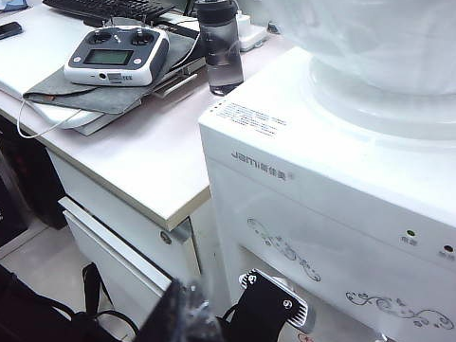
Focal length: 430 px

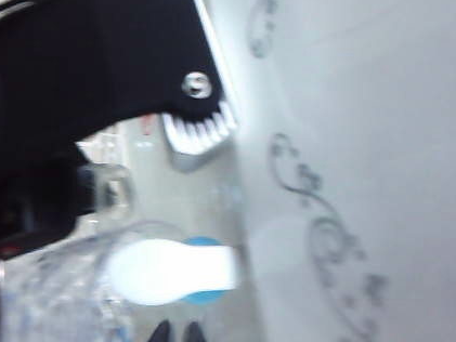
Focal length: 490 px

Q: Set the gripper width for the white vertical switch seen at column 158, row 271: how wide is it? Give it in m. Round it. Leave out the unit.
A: 0.02
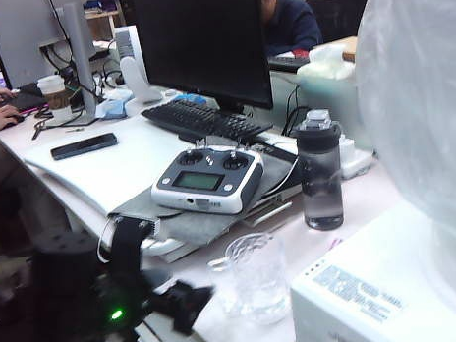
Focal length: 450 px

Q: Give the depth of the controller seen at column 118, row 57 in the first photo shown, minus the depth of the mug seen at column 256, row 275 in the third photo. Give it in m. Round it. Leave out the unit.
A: 0.11
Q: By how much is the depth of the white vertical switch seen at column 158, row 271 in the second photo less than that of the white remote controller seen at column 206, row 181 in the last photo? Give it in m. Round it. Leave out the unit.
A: 0.60
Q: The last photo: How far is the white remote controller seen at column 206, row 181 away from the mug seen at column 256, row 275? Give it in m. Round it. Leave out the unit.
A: 0.18
